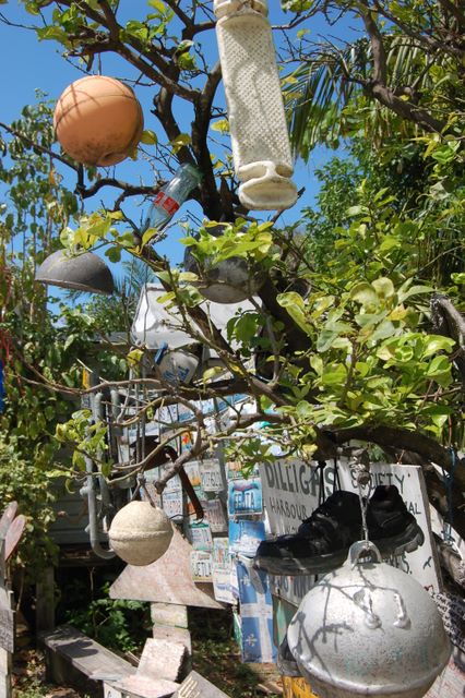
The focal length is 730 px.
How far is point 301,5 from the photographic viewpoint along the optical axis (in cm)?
310

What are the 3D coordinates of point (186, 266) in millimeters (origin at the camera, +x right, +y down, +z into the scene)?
(-171, -303, 2689)

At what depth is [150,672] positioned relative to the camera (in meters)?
4.64

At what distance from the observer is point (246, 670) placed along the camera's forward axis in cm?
578

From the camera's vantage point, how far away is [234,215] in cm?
275

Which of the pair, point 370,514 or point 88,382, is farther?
point 88,382

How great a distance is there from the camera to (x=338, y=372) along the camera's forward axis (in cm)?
182

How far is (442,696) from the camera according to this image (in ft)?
8.43

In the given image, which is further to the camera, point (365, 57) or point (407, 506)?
point (365, 57)

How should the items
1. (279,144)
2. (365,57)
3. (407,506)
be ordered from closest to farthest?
1. (279,144)
2. (407,506)
3. (365,57)

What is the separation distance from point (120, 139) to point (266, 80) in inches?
27.8

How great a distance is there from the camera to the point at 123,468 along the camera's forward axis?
2.50 m

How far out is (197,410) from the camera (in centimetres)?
223

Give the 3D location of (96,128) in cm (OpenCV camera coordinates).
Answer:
(-45, -73, 241)

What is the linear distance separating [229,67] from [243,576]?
3.35 meters

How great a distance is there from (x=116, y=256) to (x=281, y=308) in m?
0.70

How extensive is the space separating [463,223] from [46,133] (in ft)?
14.8

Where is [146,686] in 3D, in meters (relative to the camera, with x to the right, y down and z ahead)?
(-0.52, 2.05, 4.44)

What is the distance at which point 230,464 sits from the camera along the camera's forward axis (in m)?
4.81

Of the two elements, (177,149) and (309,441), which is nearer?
(309,441)

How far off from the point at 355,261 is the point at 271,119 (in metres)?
1.35

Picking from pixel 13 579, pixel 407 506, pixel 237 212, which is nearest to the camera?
pixel 407 506

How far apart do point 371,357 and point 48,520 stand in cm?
497
